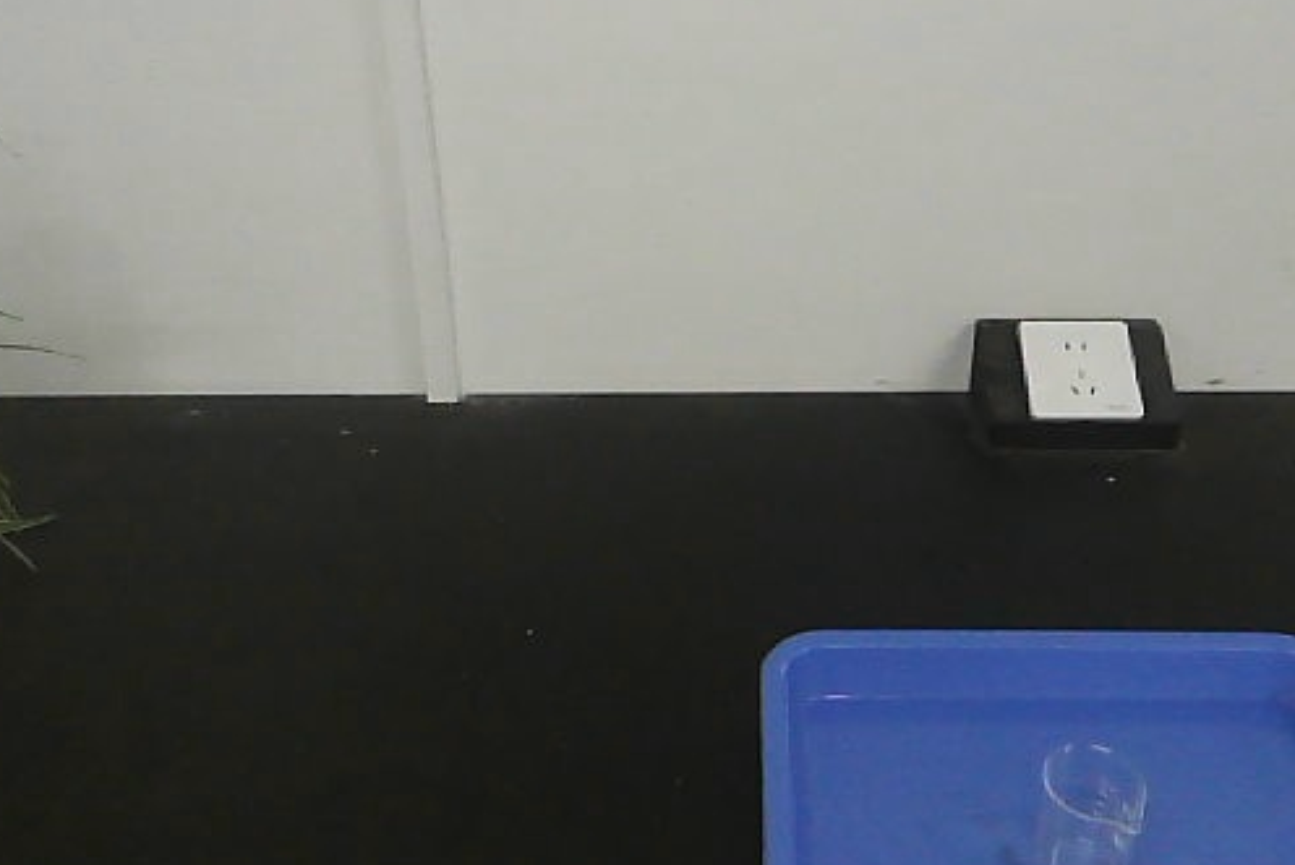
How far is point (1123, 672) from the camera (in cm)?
74.6
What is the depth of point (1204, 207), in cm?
100.8
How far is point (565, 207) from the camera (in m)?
1.00
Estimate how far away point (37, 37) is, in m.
0.94
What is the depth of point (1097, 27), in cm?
94.4
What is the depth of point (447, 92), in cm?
95.6
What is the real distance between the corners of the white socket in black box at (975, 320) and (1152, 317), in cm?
14.3
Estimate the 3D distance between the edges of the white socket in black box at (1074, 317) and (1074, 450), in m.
0.11
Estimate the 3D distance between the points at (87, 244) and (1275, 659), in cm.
91.1
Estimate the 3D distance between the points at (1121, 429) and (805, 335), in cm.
25.7
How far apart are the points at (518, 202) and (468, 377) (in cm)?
15.9
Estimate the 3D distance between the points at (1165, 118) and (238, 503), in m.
0.75
